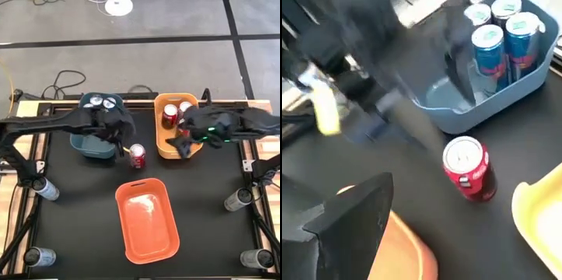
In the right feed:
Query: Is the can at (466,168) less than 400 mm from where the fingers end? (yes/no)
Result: Yes
